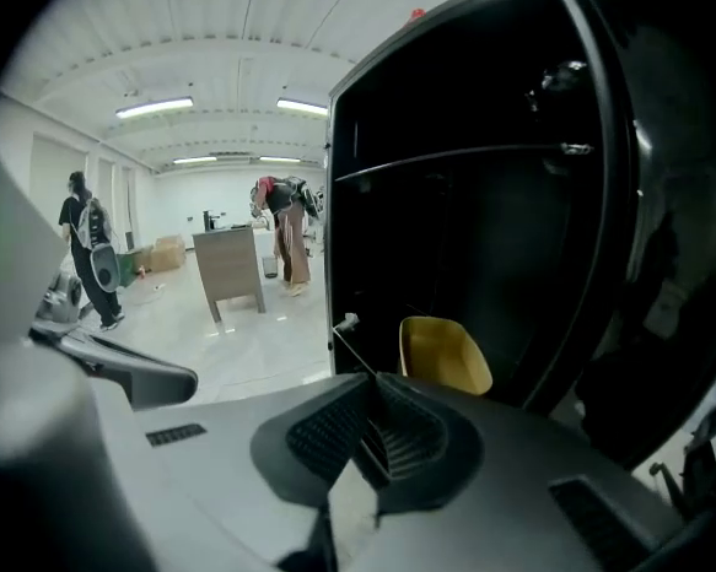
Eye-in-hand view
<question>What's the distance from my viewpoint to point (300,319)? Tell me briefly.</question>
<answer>I'd say 1.46 m.</answer>
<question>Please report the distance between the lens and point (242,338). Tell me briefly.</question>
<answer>1.19 m from the camera.</answer>
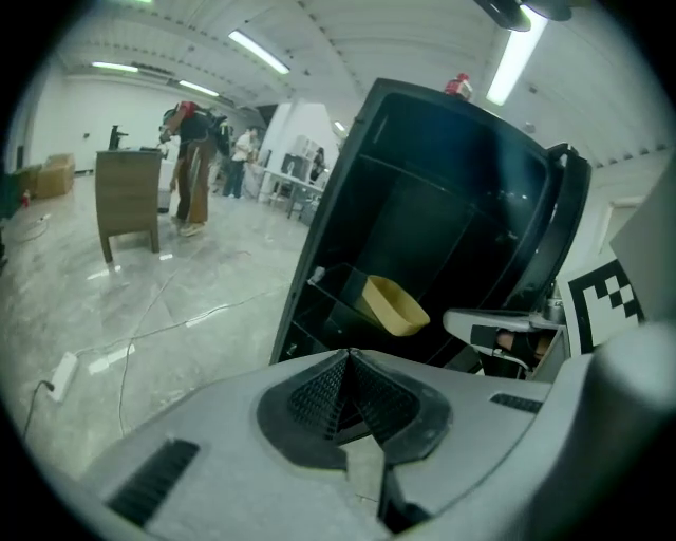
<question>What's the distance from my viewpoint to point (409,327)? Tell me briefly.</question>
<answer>I'd say 0.28 m.</answer>
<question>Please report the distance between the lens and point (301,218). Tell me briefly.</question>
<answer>3.09 m from the camera.</answer>
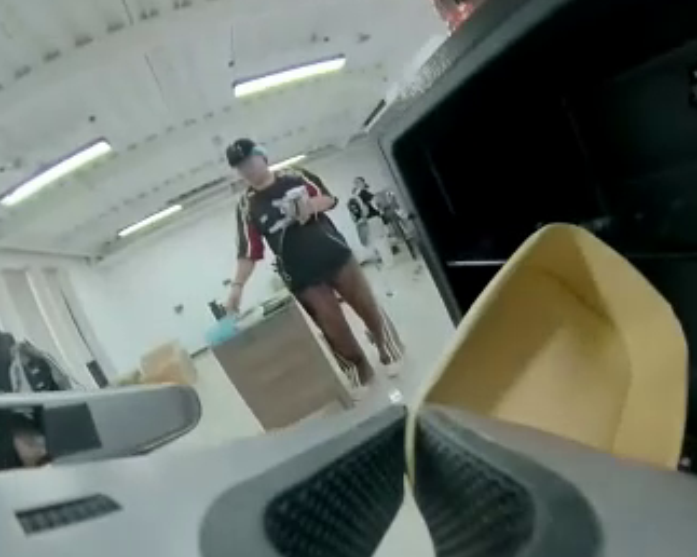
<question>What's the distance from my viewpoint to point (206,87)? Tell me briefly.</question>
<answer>I'd say 2.84 m.</answer>
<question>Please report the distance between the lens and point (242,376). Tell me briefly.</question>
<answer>1.53 m from the camera.</answer>
